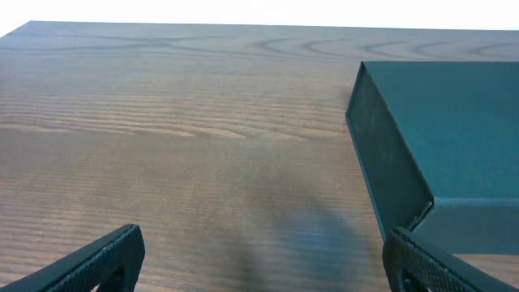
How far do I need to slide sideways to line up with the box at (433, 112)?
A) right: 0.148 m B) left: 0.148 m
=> A) right: 0.148 m
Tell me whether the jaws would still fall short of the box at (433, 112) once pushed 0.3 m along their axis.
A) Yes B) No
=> B) No
